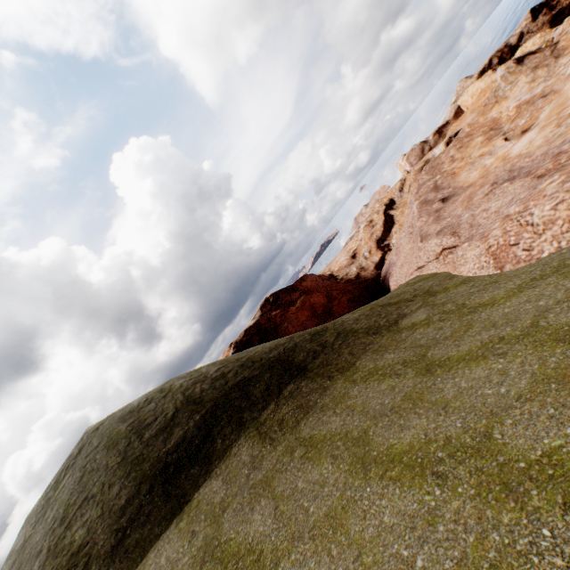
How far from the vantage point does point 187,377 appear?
52.5ft

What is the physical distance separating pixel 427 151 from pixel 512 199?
62.9m

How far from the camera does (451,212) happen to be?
18.8 m

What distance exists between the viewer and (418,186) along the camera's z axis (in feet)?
101

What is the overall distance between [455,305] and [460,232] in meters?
6.74

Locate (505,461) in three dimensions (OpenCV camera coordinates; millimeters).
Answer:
(2908, 2332, 3760)

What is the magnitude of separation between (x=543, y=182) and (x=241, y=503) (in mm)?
14455

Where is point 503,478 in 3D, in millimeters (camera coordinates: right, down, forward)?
(2739, 2427, 3570)

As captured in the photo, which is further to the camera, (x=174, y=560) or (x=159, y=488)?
(x=159, y=488)

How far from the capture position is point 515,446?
151 inches

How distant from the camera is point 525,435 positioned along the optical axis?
3844 millimetres

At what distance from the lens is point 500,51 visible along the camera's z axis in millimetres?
57844

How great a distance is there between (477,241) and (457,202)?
26.3ft

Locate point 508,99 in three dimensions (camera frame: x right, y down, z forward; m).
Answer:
(21.67, -17.97, 27.58)

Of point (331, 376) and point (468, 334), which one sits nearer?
point (468, 334)

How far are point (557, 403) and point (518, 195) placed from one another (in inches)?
439

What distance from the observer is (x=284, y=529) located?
5855mm

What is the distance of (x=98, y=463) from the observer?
40.5ft

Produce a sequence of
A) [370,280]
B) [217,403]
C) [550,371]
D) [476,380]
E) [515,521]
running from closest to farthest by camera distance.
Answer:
[515,521] → [550,371] → [476,380] → [217,403] → [370,280]

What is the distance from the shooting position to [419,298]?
1411cm

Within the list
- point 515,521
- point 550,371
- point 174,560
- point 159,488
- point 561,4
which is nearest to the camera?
point 515,521

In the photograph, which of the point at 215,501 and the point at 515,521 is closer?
the point at 515,521

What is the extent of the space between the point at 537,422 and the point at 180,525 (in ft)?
30.9
